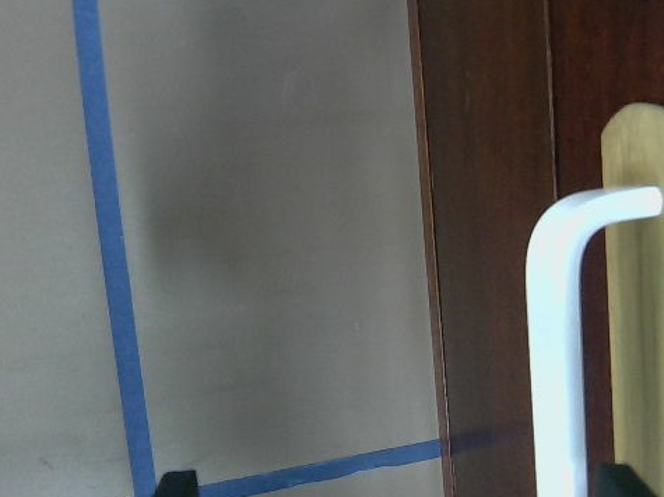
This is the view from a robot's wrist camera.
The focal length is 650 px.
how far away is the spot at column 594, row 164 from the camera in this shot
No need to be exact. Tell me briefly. Roughly 18 centimeters from the viewpoint.
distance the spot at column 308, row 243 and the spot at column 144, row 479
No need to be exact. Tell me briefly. ~13 centimeters
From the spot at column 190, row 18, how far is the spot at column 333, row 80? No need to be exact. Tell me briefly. Looks like 7 centimeters.
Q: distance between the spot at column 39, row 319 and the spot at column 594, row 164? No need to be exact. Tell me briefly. About 23 centimeters, straight-line.
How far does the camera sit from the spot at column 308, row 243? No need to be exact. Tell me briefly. Around 31 centimeters.
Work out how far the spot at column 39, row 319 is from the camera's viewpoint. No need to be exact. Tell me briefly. Depth: 28 centimeters.
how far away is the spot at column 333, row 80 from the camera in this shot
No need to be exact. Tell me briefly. 30 centimeters or so.
